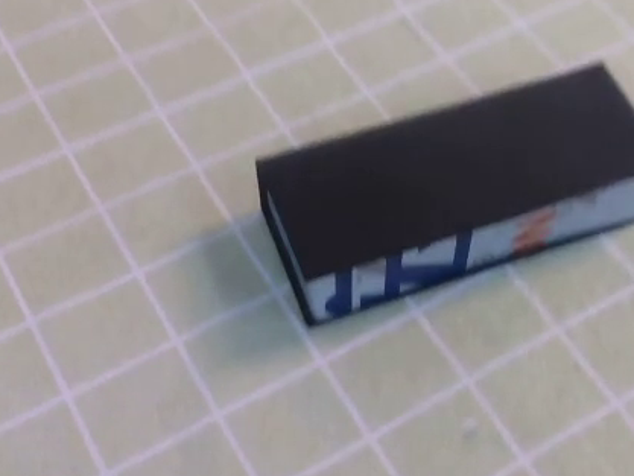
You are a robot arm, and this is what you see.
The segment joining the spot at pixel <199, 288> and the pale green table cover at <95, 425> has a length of 7.3 cm.
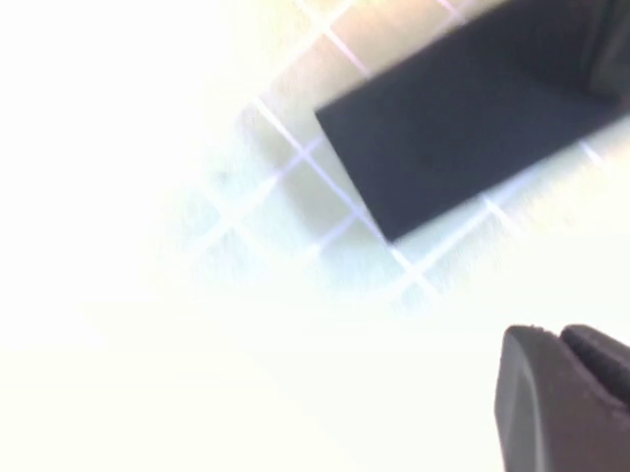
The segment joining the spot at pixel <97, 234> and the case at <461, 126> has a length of 18.6 cm.
